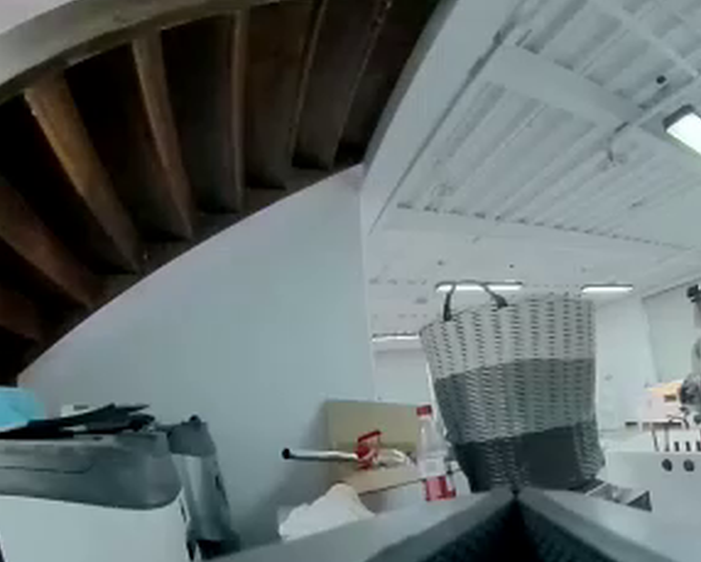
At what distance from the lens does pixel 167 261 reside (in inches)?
75.25

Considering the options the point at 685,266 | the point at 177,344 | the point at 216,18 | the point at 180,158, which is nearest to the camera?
the point at 216,18

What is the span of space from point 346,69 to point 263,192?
2.622 feet

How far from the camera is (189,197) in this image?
189.8 centimetres

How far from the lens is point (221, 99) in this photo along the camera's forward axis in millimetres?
1420

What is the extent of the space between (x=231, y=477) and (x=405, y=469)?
3.319ft

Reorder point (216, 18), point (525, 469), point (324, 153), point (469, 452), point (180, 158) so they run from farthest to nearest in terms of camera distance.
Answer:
point (324, 153), point (180, 158), point (216, 18), point (469, 452), point (525, 469)

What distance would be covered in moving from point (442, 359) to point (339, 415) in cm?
124.5

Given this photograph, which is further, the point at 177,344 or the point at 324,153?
the point at 324,153

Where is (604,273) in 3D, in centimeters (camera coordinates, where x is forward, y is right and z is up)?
(368.7, 297.8, 12.6)

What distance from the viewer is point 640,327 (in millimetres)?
3150

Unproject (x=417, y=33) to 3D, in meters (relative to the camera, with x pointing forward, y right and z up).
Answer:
(1.443, 0.213, 1.069)

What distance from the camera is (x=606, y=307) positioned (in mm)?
3345

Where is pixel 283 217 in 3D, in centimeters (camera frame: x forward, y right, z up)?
(215.3, -37.7, 34.9)

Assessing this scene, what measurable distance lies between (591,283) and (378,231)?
2681 mm

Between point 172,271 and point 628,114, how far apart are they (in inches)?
103.95

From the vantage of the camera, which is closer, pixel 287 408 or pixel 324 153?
pixel 287 408

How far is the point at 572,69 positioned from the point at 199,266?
2198 millimetres

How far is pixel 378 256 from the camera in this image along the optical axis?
3840mm

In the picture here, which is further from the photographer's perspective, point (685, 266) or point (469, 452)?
point (685, 266)

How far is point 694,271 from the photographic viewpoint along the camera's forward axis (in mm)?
3240

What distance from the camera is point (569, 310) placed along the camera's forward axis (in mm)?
663

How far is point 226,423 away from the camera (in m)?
1.791
